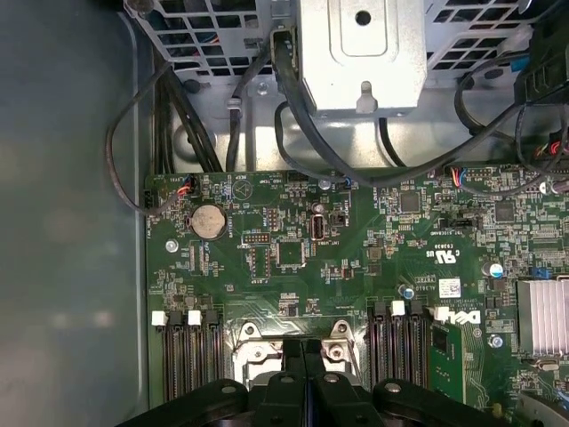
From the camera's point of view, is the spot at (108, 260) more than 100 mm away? yep
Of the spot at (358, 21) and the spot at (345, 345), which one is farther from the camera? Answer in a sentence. Checking the spot at (345, 345) against the spot at (358, 21), the farther from the camera turns out to be the spot at (345, 345).
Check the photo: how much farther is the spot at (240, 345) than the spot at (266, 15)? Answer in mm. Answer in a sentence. The depth gap between the spot at (266, 15) and the farther spot at (240, 345) is 47 mm.
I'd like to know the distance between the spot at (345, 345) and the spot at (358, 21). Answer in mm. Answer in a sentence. The vector from the spot at (345, 345) to the spot at (358, 21) has a length of 169 mm.
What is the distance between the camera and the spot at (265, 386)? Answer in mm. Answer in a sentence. The depth of the spot at (265, 386) is 115 mm.
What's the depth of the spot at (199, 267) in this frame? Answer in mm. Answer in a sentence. Looking through the camera, the spot at (199, 267) is about 215 mm away.
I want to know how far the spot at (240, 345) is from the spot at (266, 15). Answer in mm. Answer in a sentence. distance from the spot at (240, 345) to the spot at (266, 15) is roughly 176 mm
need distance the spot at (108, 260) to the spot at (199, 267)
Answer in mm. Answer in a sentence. The 3D distance between the spot at (108, 260) and the spot at (199, 267) comes to 54 mm.
